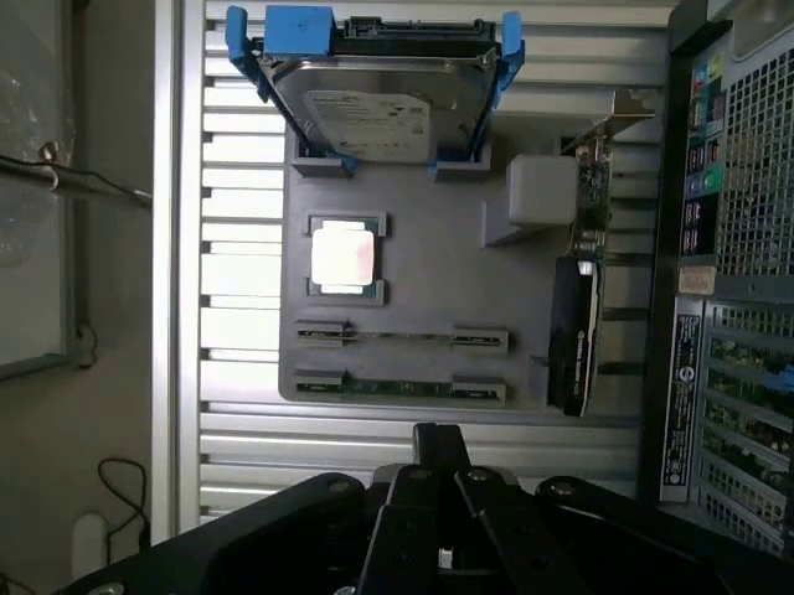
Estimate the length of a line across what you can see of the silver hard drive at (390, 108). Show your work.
Real size ≈ 10.0 cm
Endpoints: (290, 113), (488, 104)
Size in the image = √((488 - 290)² + (113 - 104)²) = 198 px
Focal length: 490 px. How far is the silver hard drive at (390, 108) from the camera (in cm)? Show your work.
Distance = focal length × real size / size in the image = 490 × 10.0 / 198 = 24.7 cm
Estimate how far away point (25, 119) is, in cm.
105.6
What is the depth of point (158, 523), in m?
0.368
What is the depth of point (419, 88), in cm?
21.4
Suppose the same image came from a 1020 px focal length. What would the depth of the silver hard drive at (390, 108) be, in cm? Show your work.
Distance = focal length × real size / size in the image = 1020 × 10.0 / 198 = 51.5 cm
